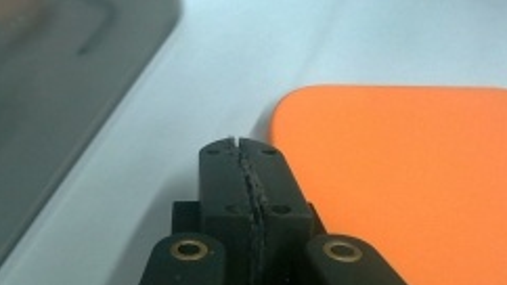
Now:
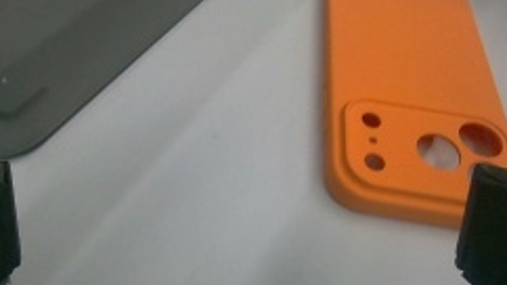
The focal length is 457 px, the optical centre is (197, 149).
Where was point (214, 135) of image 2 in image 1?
out of view
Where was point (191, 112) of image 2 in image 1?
out of view
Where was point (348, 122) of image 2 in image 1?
out of view
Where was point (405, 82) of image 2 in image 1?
out of view
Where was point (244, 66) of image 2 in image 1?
out of view
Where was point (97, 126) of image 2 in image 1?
out of view
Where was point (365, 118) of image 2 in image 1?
out of view
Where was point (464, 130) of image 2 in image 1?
out of view
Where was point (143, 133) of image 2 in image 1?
out of view
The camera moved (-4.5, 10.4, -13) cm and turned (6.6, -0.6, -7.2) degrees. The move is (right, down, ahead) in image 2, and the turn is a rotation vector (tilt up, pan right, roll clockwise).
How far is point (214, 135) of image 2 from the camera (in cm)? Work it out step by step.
Same point in image 1: out of view, so can't triangulate
Estimated depth ~ 18.9 cm
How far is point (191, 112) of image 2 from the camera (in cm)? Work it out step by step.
Same point in image 1: out of view, so can't triangulate
Estimated depth ~ 19.6 cm
